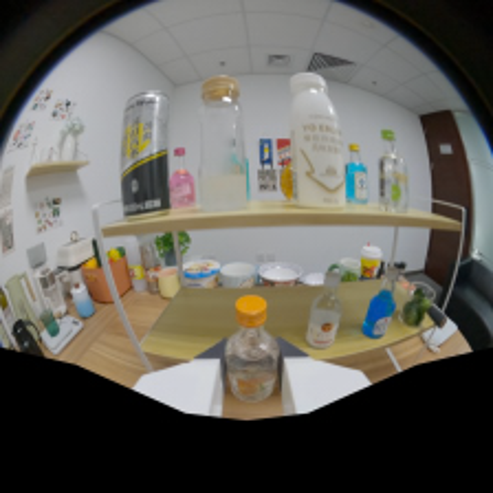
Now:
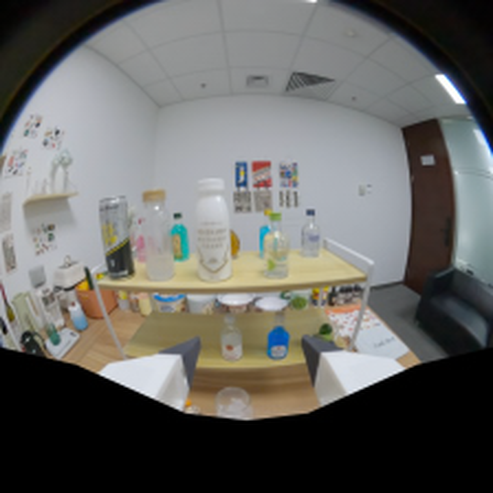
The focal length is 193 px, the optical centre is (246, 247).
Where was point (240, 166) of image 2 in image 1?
[265, 143]
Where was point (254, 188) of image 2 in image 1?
[279, 166]
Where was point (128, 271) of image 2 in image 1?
[161, 204]
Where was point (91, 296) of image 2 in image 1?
[99, 275]
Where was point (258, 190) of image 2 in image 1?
[283, 168]
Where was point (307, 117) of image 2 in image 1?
[329, 98]
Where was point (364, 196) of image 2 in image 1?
hidden
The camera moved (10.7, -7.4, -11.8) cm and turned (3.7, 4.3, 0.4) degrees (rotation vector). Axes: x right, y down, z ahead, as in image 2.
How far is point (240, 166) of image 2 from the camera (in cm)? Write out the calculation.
Same point in image 1: (265, 143)
Lens distortion: too large to triangulate
Depth ≈ 194.5 cm
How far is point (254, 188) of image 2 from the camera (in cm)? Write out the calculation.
Same point in image 1: (279, 166)
Lens distortion: too large to triangulate
Depth ≈ 199.8 cm
